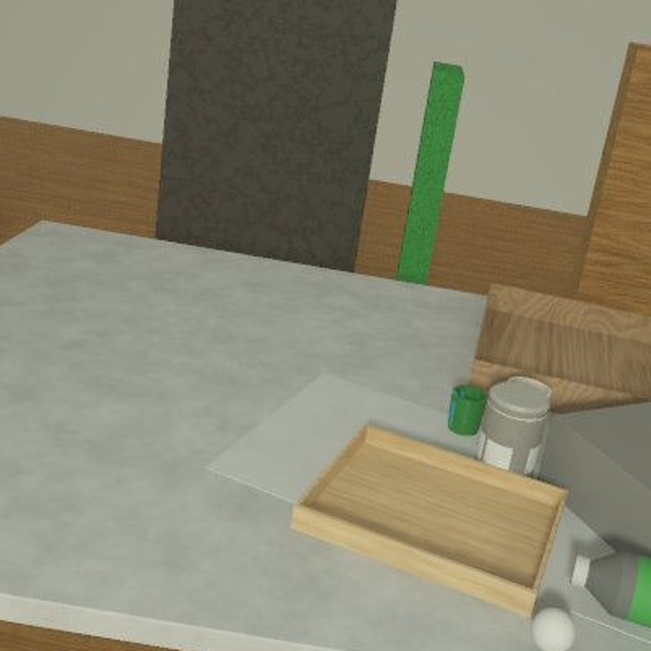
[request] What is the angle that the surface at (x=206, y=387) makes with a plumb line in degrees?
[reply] 90 deg
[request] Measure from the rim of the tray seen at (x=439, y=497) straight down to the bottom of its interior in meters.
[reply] 0.024 meters
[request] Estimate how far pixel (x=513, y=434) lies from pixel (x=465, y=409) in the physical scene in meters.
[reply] 0.127 meters
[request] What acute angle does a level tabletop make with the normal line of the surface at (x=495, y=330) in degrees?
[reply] 90 deg
